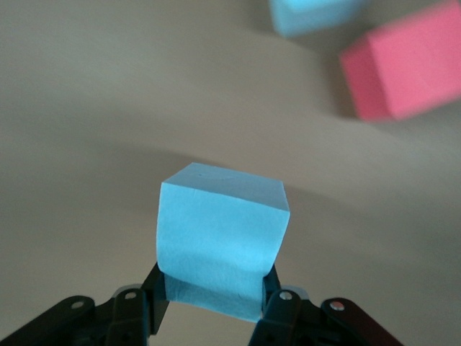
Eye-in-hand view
If the image were displayed upside down on a monitor, which of the pink block at (402,68) or the light blue block at (223,219) would a viewer see further up the screen?
Options: the pink block | the light blue block
Answer:
the light blue block
Using top-left origin pixel coordinates, which of the light blue block at (223,219) or the pink block at (402,68) has the minimum vertical coordinate?
Options: the pink block | the light blue block
Answer:
the pink block
When swapping the pink block at (402,68) and the light blue block at (223,219), which object travels toward the left of the frame: the light blue block at (223,219) or the pink block at (402,68)?
Options: the pink block | the light blue block
Answer:
the pink block
From this camera angle, which side of the pink block at (402,68) should you search to find the light blue block at (223,219): right or left?
Options: right | left
Answer:
left
If the two objects were slid sideways until they lined up along the camera's line of sight, which would be blocked from view, the pink block at (402,68) or the light blue block at (223,219)?
Options: the pink block | the light blue block
Answer:
the pink block
